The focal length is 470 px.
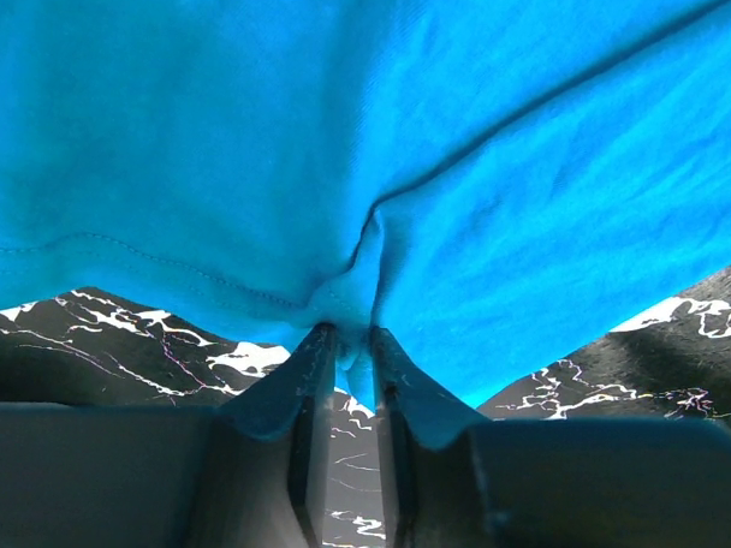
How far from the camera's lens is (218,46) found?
10.0 cm

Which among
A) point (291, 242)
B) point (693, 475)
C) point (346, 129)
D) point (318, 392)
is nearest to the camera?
point (693, 475)

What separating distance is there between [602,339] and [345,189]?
125 millimetres

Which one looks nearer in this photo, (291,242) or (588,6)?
(588,6)

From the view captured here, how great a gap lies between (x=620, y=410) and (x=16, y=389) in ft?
0.849

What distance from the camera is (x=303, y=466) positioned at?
57 millimetres

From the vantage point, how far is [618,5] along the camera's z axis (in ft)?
0.341

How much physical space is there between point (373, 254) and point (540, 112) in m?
0.058

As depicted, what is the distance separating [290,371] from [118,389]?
0.367ft

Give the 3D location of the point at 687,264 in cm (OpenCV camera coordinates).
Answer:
(10.4, -0.3, 15.1)

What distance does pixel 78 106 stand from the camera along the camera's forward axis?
105mm

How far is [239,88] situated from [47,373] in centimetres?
13.1

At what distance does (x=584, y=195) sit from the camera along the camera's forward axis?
13.4cm

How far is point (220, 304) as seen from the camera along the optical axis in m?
0.145

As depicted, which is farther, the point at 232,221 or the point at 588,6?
the point at 232,221

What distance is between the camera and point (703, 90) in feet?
0.380

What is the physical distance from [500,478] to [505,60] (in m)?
0.103

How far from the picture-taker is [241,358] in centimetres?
17.1

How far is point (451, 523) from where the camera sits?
4.7 cm

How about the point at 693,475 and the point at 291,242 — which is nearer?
the point at 693,475

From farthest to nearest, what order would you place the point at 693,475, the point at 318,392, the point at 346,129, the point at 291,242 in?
the point at 291,242, the point at 346,129, the point at 318,392, the point at 693,475

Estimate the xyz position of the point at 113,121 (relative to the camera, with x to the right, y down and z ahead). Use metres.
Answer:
(-0.060, -0.036, 0.110)

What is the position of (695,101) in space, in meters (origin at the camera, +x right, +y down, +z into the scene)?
(0.084, -0.044, 0.118)
